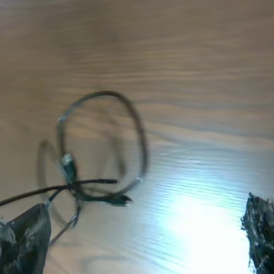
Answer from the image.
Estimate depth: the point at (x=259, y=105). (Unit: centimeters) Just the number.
25.4
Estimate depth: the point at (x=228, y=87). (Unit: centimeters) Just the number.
26.5
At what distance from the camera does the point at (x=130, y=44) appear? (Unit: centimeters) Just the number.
31.2
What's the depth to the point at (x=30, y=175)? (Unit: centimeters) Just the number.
44.4
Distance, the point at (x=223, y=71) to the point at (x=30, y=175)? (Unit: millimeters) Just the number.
364
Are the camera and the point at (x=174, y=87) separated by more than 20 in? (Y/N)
N
